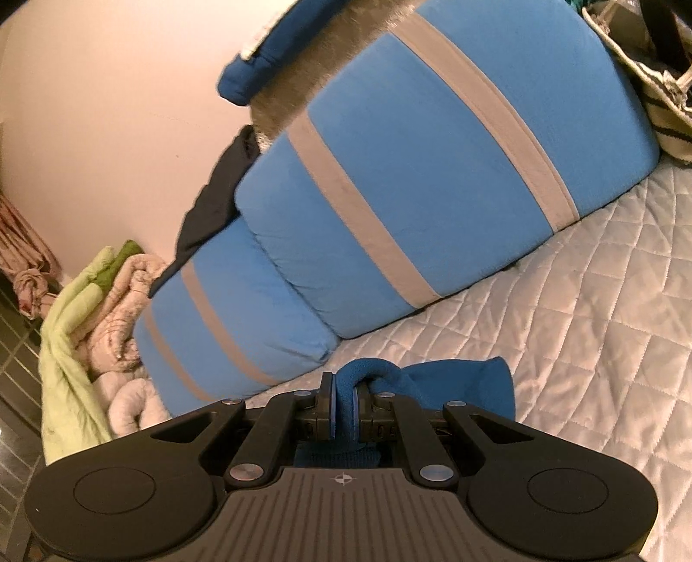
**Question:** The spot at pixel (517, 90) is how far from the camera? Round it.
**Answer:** I'd say 0.25 m.

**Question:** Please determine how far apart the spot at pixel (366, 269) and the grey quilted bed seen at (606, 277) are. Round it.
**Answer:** 0.30 m or so.

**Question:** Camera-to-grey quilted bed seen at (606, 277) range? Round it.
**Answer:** I'd estimate 0.23 m.

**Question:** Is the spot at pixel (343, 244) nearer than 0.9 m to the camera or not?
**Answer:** Yes

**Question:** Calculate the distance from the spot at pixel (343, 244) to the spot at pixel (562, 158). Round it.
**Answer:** approx 0.30 m

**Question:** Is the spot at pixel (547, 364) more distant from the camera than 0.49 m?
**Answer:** No

